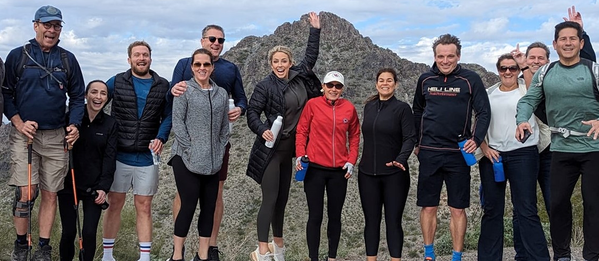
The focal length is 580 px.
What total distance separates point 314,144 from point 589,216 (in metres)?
2.80

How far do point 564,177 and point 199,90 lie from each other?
146 inches

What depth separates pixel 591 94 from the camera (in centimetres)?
508

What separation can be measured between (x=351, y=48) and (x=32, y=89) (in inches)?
1952

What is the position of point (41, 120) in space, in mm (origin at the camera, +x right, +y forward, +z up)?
(-2478, 5860, 94)

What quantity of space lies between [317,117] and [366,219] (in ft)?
3.94

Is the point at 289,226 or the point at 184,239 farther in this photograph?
the point at 289,226

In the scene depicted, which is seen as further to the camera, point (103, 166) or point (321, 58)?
point (321, 58)

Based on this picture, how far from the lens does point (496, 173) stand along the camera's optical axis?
5.76m

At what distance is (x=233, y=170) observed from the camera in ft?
116

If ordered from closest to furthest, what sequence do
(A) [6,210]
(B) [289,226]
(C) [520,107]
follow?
(C) [520,107] < (A) [6,210] < (B) [289,226]

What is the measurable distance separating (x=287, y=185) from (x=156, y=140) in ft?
5.13

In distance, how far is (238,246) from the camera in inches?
953

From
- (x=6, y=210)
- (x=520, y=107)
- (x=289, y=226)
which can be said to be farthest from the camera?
(x=289, y=226)

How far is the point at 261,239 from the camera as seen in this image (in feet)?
21.5

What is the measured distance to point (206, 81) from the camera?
20.1 feet

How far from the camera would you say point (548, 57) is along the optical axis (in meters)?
6.23

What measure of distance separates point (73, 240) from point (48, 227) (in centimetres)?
39

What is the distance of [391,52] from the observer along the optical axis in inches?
2316

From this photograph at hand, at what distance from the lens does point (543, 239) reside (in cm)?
568

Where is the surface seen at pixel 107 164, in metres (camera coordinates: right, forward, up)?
(-1.90, 5.95, -0.34)

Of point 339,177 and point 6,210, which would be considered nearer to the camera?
point 339,177

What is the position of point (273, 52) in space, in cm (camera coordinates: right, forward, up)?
(-29, 677, 91)
